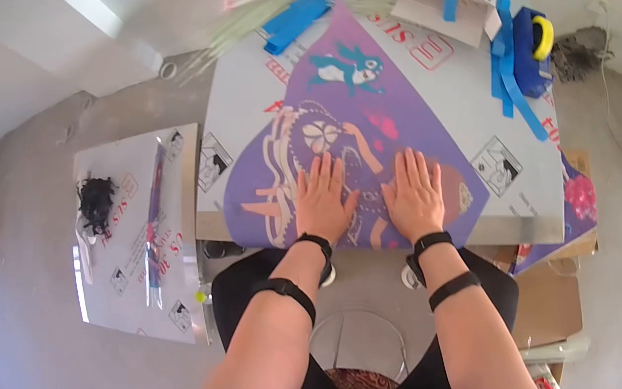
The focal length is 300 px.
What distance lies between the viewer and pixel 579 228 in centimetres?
71.8

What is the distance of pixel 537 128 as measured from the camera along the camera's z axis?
505mm

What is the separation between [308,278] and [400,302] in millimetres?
631

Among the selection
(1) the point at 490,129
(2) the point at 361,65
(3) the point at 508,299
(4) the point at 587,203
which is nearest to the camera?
(3) the point at 508,299

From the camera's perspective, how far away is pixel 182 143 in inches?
39.74

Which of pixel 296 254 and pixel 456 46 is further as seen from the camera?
pixel 456 46

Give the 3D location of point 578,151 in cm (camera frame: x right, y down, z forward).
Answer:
(92.2, -17.6, 75.0)

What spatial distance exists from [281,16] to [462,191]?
0.567m

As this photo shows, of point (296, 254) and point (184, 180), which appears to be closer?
point (296, 254)

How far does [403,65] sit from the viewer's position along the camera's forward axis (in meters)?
0.577

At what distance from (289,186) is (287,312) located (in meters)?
0.289

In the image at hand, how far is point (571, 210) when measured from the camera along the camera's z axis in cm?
73.4

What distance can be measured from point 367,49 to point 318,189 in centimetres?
32.0

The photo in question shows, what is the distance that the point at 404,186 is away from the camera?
0.521 meters

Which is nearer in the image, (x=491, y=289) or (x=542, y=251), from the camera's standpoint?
(x=491, y=289)

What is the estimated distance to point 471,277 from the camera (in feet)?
1.189

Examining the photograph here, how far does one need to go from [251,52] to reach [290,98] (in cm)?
60.9

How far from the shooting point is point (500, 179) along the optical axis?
1.682ft

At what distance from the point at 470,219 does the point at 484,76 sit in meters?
0.318

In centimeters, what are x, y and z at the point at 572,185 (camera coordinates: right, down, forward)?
(86.7, -4.9, 73.9)

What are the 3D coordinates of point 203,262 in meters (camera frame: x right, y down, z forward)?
(-0.403, 0.237, 1.044)

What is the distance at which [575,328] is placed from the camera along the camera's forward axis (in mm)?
712

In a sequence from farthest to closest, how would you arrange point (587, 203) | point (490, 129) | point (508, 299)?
point (587, 203) > point (490, 129) > point (508, 299)
